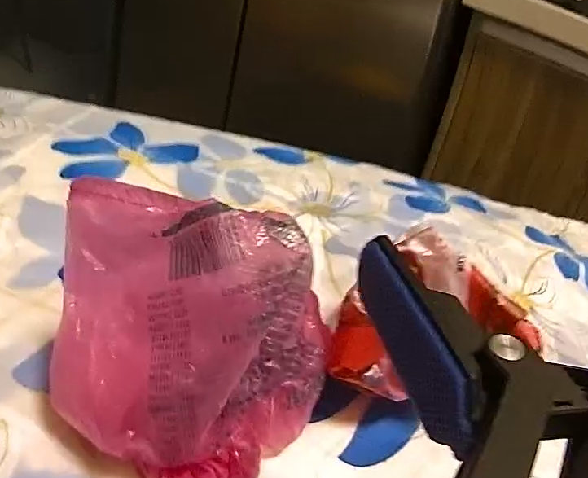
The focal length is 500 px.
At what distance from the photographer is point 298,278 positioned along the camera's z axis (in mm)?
146

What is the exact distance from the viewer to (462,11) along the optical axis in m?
0.766

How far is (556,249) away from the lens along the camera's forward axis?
36.3 centimetres

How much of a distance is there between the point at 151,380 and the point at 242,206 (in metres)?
0.186

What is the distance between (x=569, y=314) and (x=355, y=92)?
60.7 centimetres

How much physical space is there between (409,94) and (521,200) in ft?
1.022

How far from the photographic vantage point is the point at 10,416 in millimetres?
150

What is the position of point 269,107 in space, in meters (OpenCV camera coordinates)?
(-0.045, -0.248, 0.914)

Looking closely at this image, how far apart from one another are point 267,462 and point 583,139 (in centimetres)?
81.9

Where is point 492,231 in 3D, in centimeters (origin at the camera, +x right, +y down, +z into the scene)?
(15.1, 0.2, 35.7)

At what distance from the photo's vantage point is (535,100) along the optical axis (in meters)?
0.781

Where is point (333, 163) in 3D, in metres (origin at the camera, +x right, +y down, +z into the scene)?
(0.032, -0.059, 0.393)

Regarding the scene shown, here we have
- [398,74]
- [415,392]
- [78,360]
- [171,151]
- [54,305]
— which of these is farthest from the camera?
[398,74]

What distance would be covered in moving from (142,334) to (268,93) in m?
0.818

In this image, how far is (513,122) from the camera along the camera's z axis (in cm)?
81.9

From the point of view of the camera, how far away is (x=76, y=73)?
1081mm

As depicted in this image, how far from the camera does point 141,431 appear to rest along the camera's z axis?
13.6cm

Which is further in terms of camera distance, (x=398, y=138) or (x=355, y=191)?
(x=398, y=138)

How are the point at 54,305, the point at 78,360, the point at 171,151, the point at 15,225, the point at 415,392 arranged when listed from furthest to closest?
the point at 171,151, the point at 15,225, the point at 54,305, the point at 78,360, the point at 415,392

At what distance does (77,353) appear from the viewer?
0.458 ft

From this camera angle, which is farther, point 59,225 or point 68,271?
point 59,225

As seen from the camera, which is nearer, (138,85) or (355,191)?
(355,191)

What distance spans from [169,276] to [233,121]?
0.871 metres
